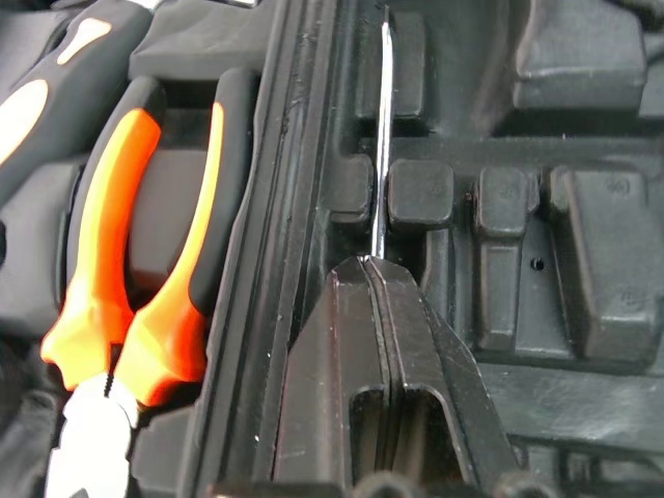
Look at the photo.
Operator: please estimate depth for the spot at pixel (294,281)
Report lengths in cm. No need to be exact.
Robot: 10 centimeters
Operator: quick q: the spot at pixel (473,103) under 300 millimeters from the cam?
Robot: Yep
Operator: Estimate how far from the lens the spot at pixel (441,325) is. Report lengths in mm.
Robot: 70 millimeters
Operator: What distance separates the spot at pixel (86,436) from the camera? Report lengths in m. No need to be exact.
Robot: 0.10 meters
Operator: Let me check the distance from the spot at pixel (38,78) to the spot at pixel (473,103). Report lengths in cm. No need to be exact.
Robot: 14 centimeters
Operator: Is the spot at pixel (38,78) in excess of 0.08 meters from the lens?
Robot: Yep
